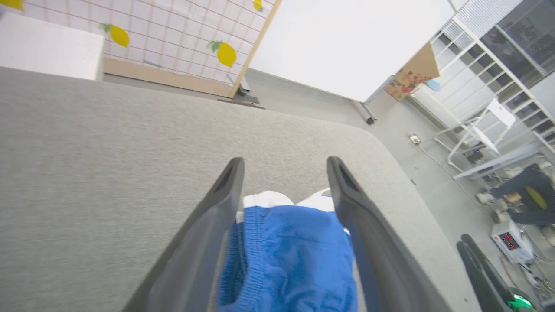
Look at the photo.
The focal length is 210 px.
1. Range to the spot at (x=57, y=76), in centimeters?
25.0 cm
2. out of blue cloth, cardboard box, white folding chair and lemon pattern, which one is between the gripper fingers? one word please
cloth
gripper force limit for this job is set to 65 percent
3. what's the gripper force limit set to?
65 percent
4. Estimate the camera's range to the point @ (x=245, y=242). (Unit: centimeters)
18.6 cm
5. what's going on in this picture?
a gripper with two dark fingers is over a bunched blue and white cloth on a greyish table, with white boards, a lemon-patterned panel and some room clutter behind it.
